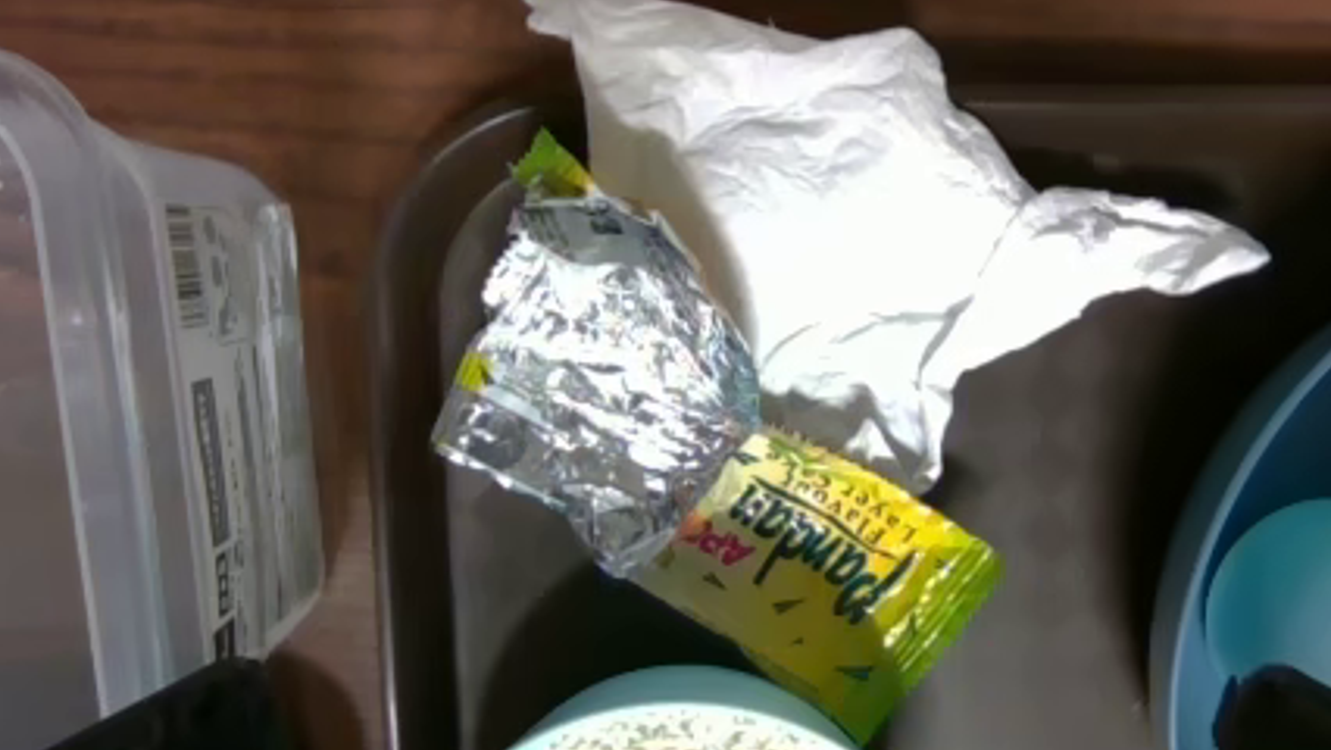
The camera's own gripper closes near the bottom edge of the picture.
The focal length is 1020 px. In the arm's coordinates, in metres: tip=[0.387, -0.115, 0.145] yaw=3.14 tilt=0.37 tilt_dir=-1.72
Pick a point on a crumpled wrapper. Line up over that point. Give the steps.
Crumpled wrapper: pixel (651, 407)
Going straight down, the gripper lands at: (715, 457)
Error right in the image ≈ -0.014 m
Error up in the image ≈ 0.012 m
Image right, in the arm's axes = (cos(yaw), sin(yaw)) = (cos(3.14), sin(3.14)) = (-1.000, 0.002)
Image up, in the arm's axes = (-sin(yaw), cos(yaw)) = (-0.002, -1.000)
Move = error right * image right + error up * image up = -0.014 * (-1.000, 0.002) + 0.012 * (-0.002, -1.000) = (0.014, -0.012) m
Target = tip + move = (0.387, -0.115) + (0.014, -0.012) = (0.401, -0.127) m
Length of the move = sqrt(0.014^2 + (-0.012)^2) = 0.018 m
Lined up already (within 0.02 m)? 0.018 < 0.02, so yes
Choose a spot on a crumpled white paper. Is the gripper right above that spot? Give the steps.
Crumpled white paper: pixel (835, 204)
Going straight down, the gripper lands at: (715, 457)
Error right in the image ≈ 0.025 m
Error up in the image ≈ 0.056 m
Image right, in the arm's axes = (cos(yaw), sin(yaw)) = (cos(3.14), sin(3.14)) = (-1.000, 0.002)
Image up, in the arm's axes = (-sin(yaw), cos(yaw)) = (-0.002, -1.000)
Move = error right * image right + error up * image up = 0.025 * (-1.000, 0.002) + 0.056 * (-0.002, -1.000) = (-0.025, -0.056) m
Target = tip + move = (0.387, -0.115) + (-0.025, -0.056) = (0.362, -0.171) m
Length of the move = sqrt((-0.025)^2 + (-0.056)^2) = 0.061 m
Lined up (within 0.02 m)? 0.061 >= 0.02, so no
